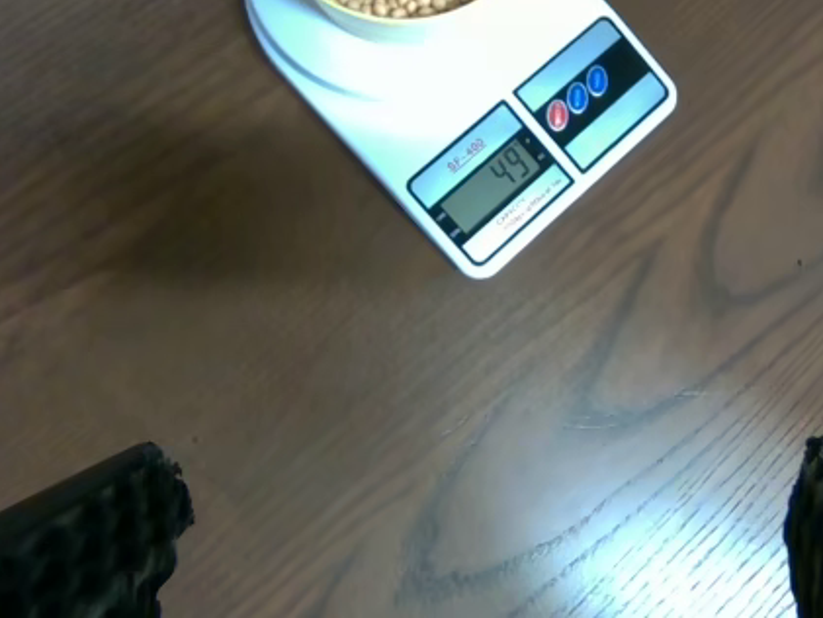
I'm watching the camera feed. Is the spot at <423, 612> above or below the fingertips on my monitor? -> In the frame, the spot at <423, 612> is below the fingertips.
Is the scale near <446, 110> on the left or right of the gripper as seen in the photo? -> I'd say left.
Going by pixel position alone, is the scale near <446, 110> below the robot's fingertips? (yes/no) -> No.
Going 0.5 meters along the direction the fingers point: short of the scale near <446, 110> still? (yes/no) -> No
